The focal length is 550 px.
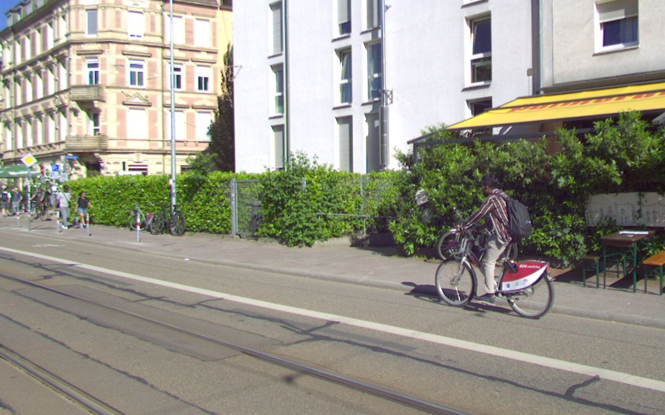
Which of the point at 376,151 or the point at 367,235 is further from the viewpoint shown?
the point at 376,151

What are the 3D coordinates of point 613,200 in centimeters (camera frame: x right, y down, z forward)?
(476, -11, 890)

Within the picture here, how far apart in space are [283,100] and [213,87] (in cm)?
2162

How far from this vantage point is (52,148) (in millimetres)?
45932

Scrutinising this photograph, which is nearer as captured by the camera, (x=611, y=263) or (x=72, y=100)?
(x=611, y=263)

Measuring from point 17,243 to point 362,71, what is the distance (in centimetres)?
1241

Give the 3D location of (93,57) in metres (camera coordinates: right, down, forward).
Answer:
(-17.09, -10.61, 42.20)

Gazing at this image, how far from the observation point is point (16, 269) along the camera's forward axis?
11176 millimetres

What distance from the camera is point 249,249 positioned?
47.2ft

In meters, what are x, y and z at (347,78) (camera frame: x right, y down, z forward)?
(0.64, -5.00, 22.01)

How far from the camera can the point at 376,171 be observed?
67.8ft

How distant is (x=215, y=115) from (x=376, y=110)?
836 inches

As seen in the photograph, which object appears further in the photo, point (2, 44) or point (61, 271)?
point (2, 44)

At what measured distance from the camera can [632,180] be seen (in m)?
9.02

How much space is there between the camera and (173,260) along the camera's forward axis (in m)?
13.0

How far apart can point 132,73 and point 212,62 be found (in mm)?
7526

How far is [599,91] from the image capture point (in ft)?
43.4

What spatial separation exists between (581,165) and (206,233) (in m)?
12.5

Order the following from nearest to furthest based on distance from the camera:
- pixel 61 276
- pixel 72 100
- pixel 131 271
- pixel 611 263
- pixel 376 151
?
pixel 611 263, pixel 61 276, pixel 131 271, pixel 376 151, pixel 72 100

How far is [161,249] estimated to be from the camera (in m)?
15.4

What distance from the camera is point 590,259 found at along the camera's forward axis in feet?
27.4

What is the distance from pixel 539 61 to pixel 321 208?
760 cm

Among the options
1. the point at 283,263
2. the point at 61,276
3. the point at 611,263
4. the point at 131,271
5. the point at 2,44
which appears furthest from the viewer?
the point at 2,44
